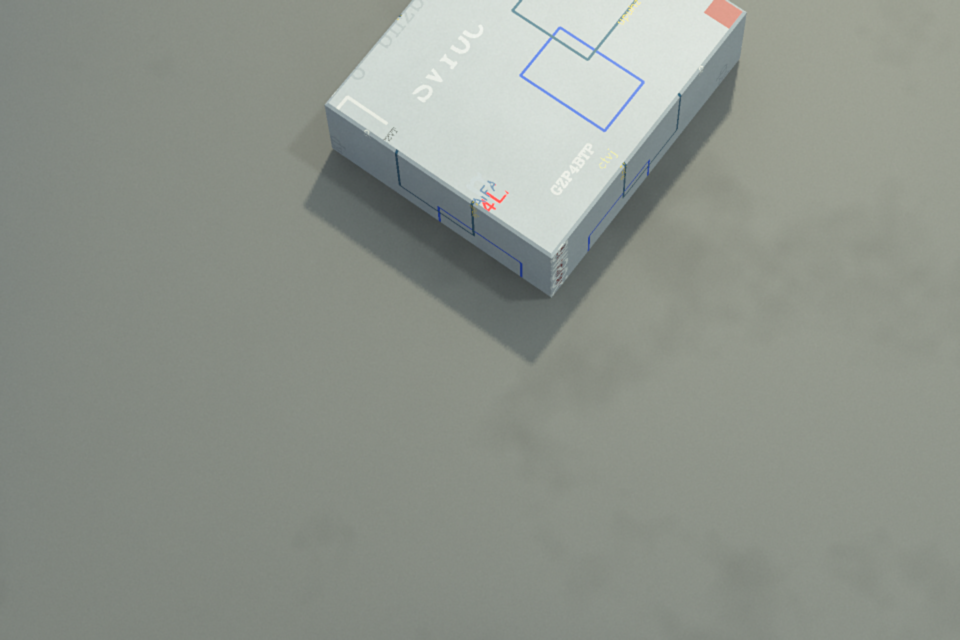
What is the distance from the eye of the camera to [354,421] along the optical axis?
69.6 cm

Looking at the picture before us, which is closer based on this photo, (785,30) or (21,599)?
(21,599)

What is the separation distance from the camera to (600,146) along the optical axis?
0.691 metres

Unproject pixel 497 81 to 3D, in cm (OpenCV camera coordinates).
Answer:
(0.4, -6.1, 69.8)

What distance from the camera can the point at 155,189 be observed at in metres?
0.720

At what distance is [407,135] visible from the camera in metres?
0.693

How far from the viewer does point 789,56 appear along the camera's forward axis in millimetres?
730

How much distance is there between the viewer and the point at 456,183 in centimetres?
68.8

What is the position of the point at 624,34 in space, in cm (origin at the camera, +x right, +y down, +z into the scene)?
(3.7, -7.4, 70.2)

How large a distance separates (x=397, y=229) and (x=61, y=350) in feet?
0.305

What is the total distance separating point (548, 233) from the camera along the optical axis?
2.240 ft

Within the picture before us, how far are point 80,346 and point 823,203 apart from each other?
0.198 meters

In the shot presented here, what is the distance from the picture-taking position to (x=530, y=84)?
2.289ft

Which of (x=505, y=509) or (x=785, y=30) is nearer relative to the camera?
(x=505, y=509)

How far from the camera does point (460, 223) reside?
2.312 feet

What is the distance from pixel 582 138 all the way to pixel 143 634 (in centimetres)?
16.7

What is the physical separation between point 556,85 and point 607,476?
101 millimetres

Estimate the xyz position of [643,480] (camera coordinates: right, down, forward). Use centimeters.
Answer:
(4.1, 4.1, 68.8)

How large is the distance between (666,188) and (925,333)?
78 millimetres

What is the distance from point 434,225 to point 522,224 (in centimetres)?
3.8
